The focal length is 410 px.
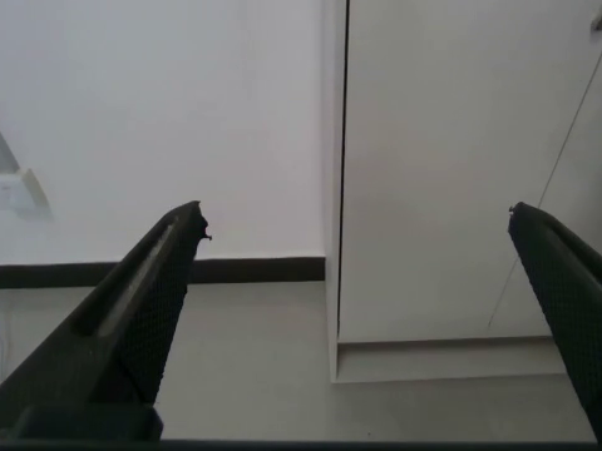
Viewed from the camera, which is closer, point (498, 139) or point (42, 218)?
point (498, 139)

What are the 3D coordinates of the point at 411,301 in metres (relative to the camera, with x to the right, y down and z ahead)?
(0.158, 0.108, 0.570)

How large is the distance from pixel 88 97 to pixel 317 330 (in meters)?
0.56

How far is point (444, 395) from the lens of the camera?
700mm

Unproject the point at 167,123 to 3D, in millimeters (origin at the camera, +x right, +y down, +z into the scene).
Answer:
(-214, -164, 672)

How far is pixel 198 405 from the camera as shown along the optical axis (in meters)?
0.70

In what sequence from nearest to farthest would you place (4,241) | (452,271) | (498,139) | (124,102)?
(498,139) < (452,271) < (124,102) < (4,241)

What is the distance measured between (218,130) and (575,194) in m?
0.52

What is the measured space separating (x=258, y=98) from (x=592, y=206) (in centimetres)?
48.4

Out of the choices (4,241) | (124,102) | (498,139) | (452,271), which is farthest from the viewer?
(4,241)

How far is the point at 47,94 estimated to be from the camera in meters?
0.65

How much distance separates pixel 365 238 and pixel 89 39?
0.48m

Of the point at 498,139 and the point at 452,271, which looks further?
the point at 452,271

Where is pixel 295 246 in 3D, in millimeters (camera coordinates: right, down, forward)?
(-11, 42, 827)

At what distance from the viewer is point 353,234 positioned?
48.4 centimetres

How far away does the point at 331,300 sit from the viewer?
1.917 ft

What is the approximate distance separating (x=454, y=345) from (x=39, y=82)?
817 millimetres

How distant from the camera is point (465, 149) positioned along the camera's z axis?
0.41 meters

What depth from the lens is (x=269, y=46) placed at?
60.4 cm

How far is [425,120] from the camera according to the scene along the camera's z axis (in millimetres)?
395

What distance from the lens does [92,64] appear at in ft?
2.03

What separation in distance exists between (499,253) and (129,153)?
598mm

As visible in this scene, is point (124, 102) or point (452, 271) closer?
point (452, 271)
